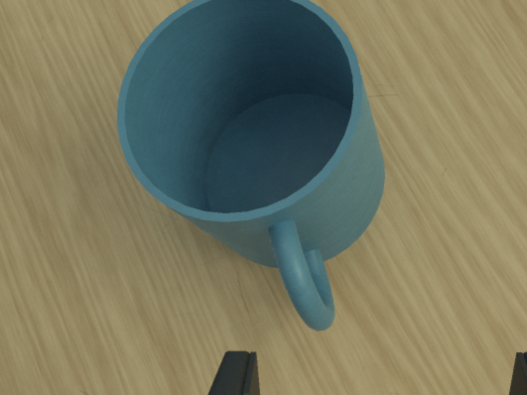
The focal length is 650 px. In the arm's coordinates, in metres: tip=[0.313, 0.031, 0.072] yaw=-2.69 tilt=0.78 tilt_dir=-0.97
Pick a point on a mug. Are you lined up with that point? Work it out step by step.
Mug: at (257, 135)
Spot straight below the gripper: (411, 385)
Offset right in the picture: about -0.071 m
Offset up in the picture: about 0.119 m
Picture right, in the arm's axes = (cos(yaw), sin(yaw)) = (cos(-2.69), sin(-2.69)) = (-0.900, -0.436)
Picture up, in the arm's axes = (-sin(yaw), cos(yaw)) = (0.436, -0.900)
Move = offset right * picture right + offset up * picture up = -0.071 * (-0.900, -0.436) + 0.119 * (0.436, -0.900) = (0.116, -0.076) m
Goal = tip + move = (0.313, 0.031) + (0.116, -0.076) = (0.429, -0.045) m
Distance to move = sqrt(0.116^2 + (-0.076)^2) = 0.139 m
Lined up (within 0.02 m)? 0.139 >= 0.02, so no
